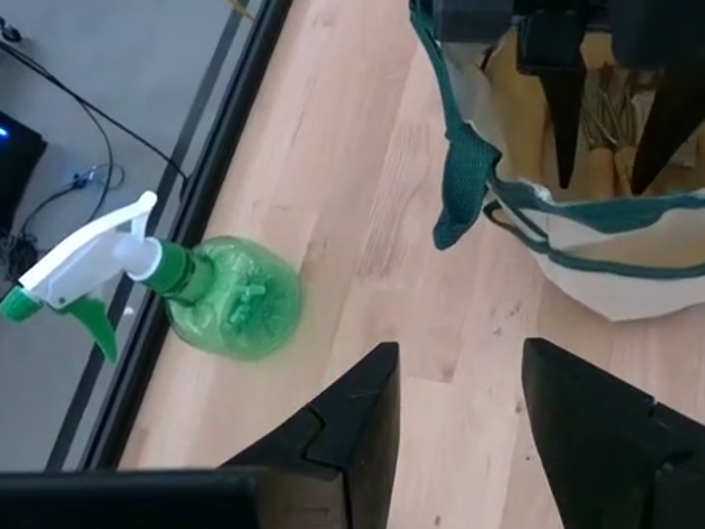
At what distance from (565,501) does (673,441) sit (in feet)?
0.095

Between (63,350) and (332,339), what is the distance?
170.3 cm

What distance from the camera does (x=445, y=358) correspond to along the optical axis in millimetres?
331

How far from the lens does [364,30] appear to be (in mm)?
475

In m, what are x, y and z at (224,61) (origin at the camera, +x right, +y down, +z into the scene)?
(-0.475, -0.767, 1.970)

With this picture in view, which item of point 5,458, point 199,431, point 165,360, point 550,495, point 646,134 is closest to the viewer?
point 646,134

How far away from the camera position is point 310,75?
484 mm

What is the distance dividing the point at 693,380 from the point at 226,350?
29.6cm

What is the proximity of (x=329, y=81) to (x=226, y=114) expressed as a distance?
102 millimetres

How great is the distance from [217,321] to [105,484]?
323mm

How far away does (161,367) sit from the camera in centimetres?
43.7

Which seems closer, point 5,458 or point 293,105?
point 293,105

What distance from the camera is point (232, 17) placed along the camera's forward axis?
204.7 centimetres

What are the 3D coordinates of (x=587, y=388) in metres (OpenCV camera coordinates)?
(0.037, 0.020, 0.076)

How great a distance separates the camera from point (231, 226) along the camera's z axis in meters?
0.459

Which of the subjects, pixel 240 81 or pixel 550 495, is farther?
pixel 240 81

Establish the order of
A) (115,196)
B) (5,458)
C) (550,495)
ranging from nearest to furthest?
1. (550,495)
2. (5,458)
3. (115,196)

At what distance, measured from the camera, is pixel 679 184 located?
23.7 cm

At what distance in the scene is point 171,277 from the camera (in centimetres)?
32.2

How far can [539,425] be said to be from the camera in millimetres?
91

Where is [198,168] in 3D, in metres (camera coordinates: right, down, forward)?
(-0.138, -0.087, 0.477)

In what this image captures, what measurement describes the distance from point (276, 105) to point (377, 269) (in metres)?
0.212

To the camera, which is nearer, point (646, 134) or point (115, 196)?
point (646, 134)
